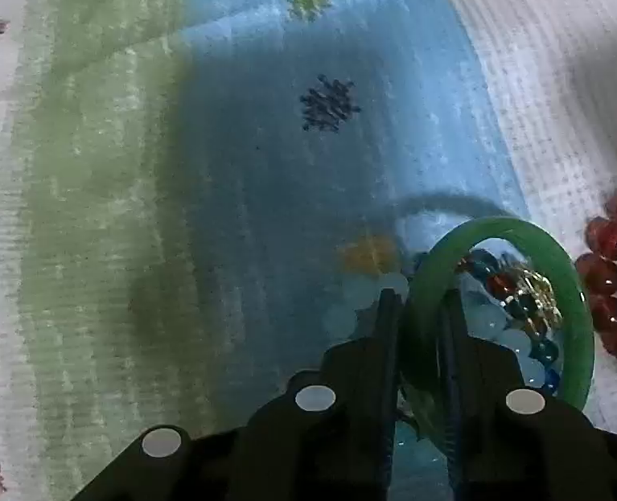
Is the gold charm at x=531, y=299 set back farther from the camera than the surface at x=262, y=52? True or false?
false
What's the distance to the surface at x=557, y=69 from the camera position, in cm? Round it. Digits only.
16
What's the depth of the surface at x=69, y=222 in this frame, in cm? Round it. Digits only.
19
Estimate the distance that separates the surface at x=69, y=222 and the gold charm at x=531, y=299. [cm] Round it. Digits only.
18
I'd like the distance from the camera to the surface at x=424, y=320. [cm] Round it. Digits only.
11
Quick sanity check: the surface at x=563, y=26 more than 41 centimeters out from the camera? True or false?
false
